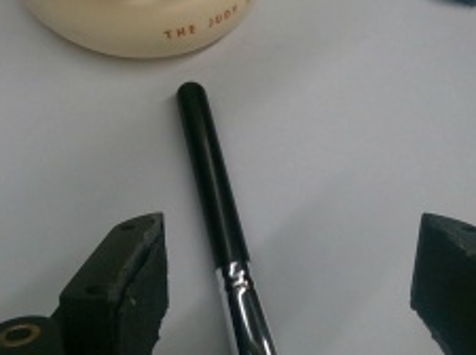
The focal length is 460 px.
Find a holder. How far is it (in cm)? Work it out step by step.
Location: (136, 13)
Opposite edges: (30, 11), (246, 11)
Span in pixels = 246 - 30 = 216 px
True span ≈ 8.2 cm
Depth = focal length * true span / span in pixels = 460 * 8.2 / 216 = 17.5 cm
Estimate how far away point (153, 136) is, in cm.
17.4
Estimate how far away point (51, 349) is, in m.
0.063
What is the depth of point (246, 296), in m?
0.148
